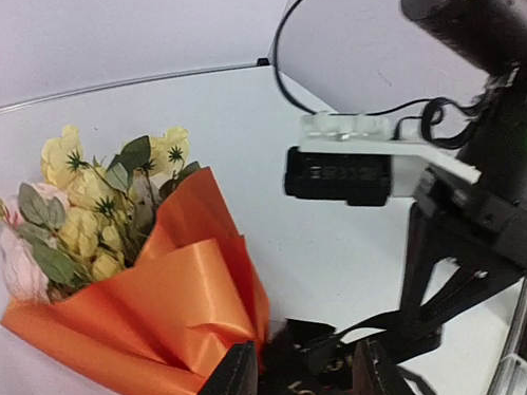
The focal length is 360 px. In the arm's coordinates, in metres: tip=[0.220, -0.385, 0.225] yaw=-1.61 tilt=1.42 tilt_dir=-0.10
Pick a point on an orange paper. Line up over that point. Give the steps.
Orange paper: pixel (148, 332)
Going straight down, the gripper lands: below the picture
Offset right in the picture ≈ -0.058 m
Offset up in the picture ≈ 0.058 m
Picture right, in the arm's axes = (cos(yaw), sin(yaw)) = (cos(-1.61), sin(-1.61)) = (-0.039, -0.999)
Picture up, in the arm's axes = (-sin(yaw), cos(yaw)) = (0.999, -0.039)
Move = offset right * picture right + offset up * picture up = -0.058 * (-0.039, -0.999) + 0.058 * (0.999, -0.039) = (0.060, 0.056) m
New position = tip + move = (0.220, -0.385) + (0.060, 0.056) = (0.280, -0.329) m
Length of the move = sqrt(0.060^2 + 0.056^2) = 0.082 m
Lined up before moving (within 0.02 m)? 0.082 >= 0.02, so no
